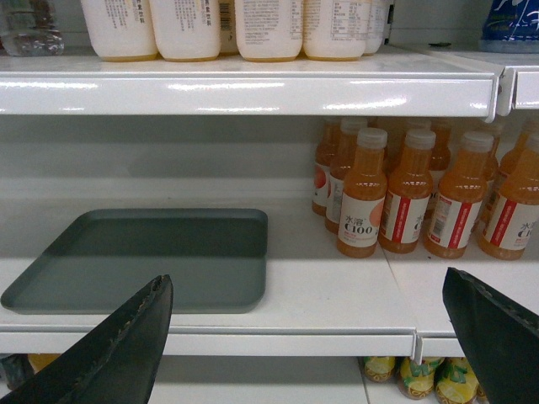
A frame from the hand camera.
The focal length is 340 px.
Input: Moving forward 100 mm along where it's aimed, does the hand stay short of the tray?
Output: yep
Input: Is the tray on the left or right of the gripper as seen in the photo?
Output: left
